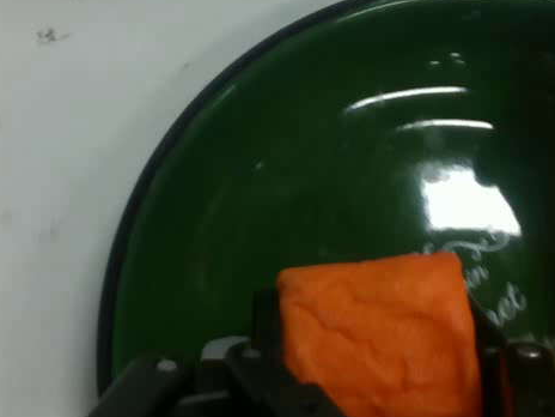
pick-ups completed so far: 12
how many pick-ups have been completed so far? 12 pick-ups
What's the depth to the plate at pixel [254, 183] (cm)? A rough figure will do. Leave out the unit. 24
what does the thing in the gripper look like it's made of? it looks like a soft material such as fabric or foam.
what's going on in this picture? a gripper is holding a soft orange block over a shiny green plate on a white surface.
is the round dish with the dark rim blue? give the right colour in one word green
